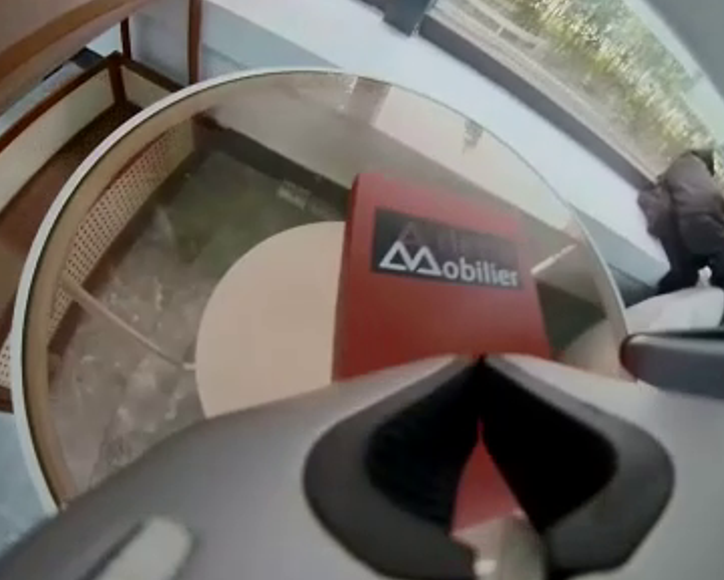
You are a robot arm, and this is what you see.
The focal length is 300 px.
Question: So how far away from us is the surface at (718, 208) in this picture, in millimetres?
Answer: 416 mm.

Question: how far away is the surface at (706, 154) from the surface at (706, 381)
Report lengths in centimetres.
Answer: 98.0 cm.

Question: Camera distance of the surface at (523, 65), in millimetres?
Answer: 559 mm.

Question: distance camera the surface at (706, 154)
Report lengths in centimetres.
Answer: 43.0 cm.

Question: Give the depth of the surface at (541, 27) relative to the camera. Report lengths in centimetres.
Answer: 46.2 cm.

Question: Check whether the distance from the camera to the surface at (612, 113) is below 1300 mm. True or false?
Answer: True.

